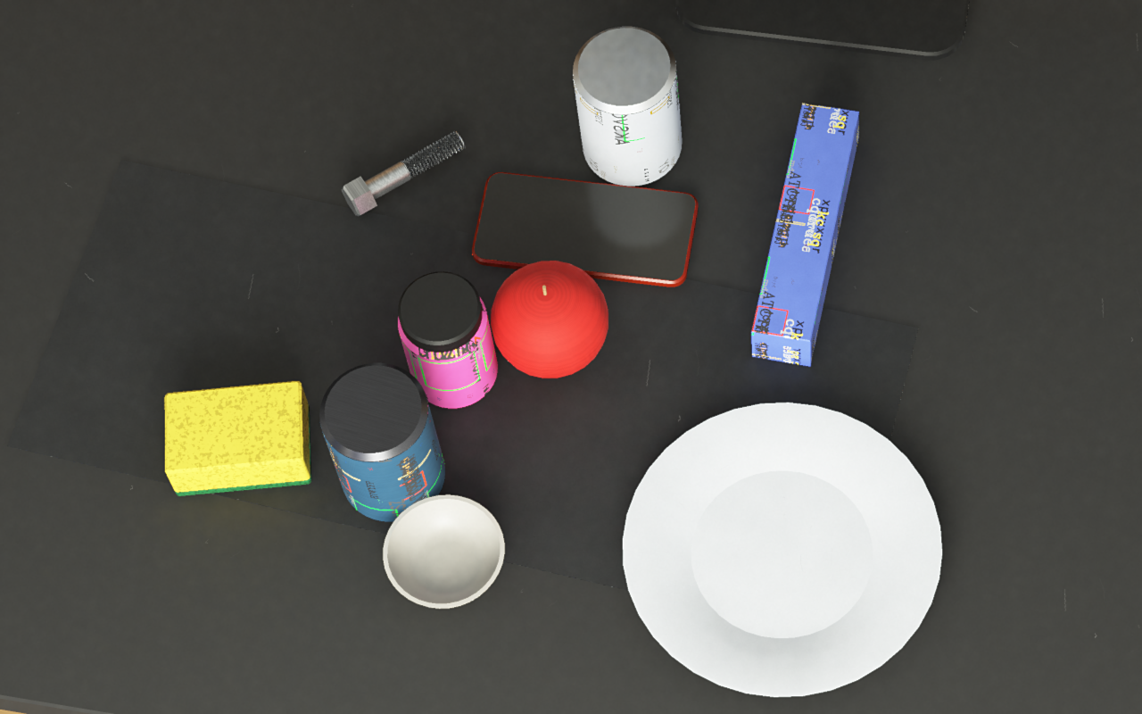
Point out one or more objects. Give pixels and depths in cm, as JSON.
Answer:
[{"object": "jar", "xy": [447, 339], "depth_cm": 196.0}, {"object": "can", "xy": [382, 440], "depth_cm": 192.0}]

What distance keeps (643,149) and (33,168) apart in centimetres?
46.9

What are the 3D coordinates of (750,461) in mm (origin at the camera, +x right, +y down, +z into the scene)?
(126, 73, 2006)

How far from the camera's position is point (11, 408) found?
2.08 meters

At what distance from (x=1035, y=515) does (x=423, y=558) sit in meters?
0.42

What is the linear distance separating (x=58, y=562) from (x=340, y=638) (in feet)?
0.70

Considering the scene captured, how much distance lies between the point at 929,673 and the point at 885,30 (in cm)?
50.9

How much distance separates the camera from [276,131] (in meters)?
2.17

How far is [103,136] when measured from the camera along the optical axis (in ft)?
7.14

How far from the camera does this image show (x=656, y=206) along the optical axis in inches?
82.79

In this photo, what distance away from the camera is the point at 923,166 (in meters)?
2.11

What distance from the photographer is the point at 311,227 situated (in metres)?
2.13

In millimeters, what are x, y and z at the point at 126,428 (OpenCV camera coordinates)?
(-320, 52, 2062)

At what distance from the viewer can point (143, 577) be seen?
79.13 inches

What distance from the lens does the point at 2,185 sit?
2.16 meters
